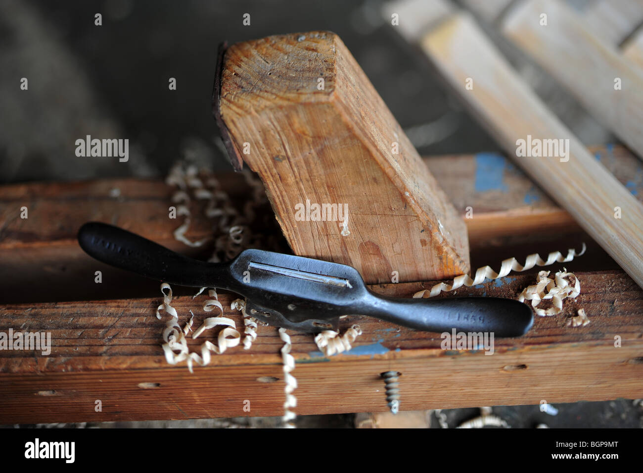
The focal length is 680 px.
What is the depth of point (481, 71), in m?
0.531
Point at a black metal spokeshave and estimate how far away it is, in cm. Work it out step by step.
Position in the image: (302, 289)
Edges: (81, 244), (528, 328)
Size in the image = √((528 - 81)² + (328 - 244)²) = 455 px
Real size ≈ 24.1 cm
Distance from the camera = focal length · real size / size in the image = 680 · 24.1 / 455 = 36.0 cm
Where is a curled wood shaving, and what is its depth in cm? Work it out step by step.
Position in the image: (501, 273)
Edges: (413, 296), (585, 248)
Size in the image = √((585 - 413)² + (296 - 248)²) = 179 px
Real size ≈ 10.2 cm
Distance from the camera = focal length · real size / size in the image = 680 · 10.2 / 179 = 38.7 cm
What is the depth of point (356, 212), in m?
0.358
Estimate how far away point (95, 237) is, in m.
0.400
